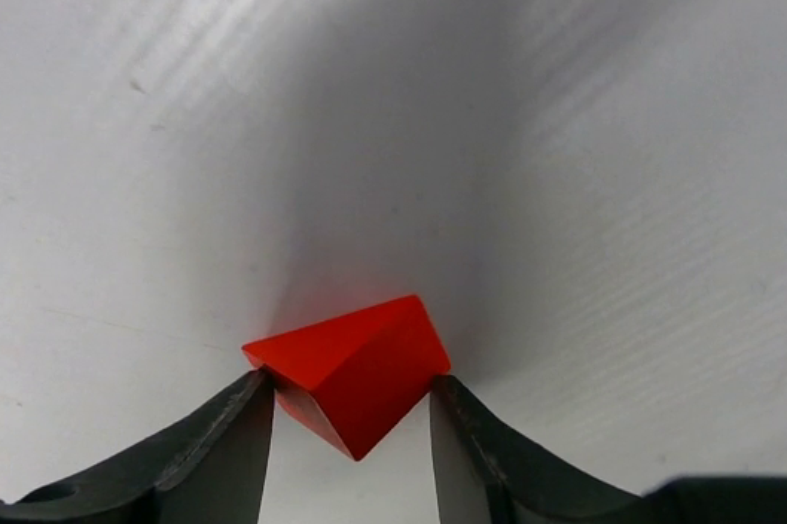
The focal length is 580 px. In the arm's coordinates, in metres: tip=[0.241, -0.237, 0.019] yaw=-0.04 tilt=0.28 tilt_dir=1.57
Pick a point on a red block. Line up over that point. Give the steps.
Red block: at (351, 372)
Spot straight below the gripper: (352, 384)
Offset right in the image ≈ 0.001 m
Offset up in the image ≈ 0.017 m
Image right, in the arm's axes = (cos(yaw), sin(yaw)) = (cos(-0.04), sin(-0.04)) = (0.999, -0.040)
Image up, in the arm's axes = (-sin(yaw), cos(yaw)) = (0.040, 0.999)
Move = offset right × image right + offset up × image up = 0.001 × (0.999, -0.040) + 0.017 × (0.040, 0.999) = (0.002, 0.017) m
Target = tip + move = (0.241, -0.237) + (0.002, 0.017) = (0.243, -0.220) m
Distance to move = √(0.002² + 0.017²) = 0.017 m
Already lined up (within 0.02 m)? 0.017 < 0.02, so yes
